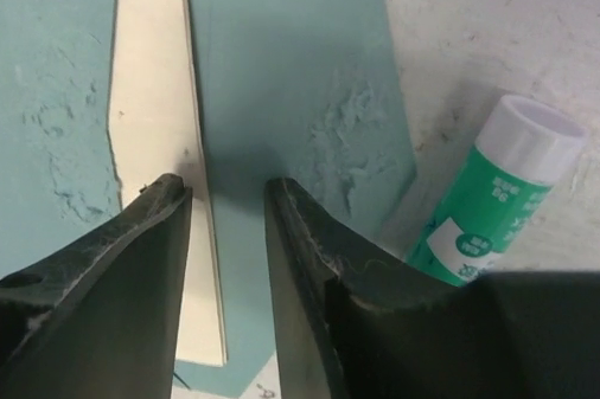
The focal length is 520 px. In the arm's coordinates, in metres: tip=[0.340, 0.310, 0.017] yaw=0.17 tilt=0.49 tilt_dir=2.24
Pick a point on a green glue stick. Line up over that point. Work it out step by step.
Green glue stick: at (530, 140)
Going straight down, the gripper lands at: (228, 181)
Error right in the picture ≈ 0.071 m
Error up in the picture ≈ 0.030 m
Picture right, in the arm's axes = (cos(yaw), sin(yaw)) = (cos(0.17), sin(0.17)) = (0.986, 0.169)
Picture up, in the arm's axes = (-sin(yaw), cos(yaw)) = (-0.169, 0.986)
Move = error right × picture right + error up × picture up = 0.071 × (0.986, 0.169) + 0.030 × (-0.169, 0.986) = (0.065, 0.042) m
Goal = tip + move = (0.340, 0.310) + (0.065, 0.042) = (0.405, 0.352) m
Distance to move = √(0.065² + 0.042²) = 0.077 m
Already lined up (within 0.02 m)? 0.077 ≥ 0.02, so no
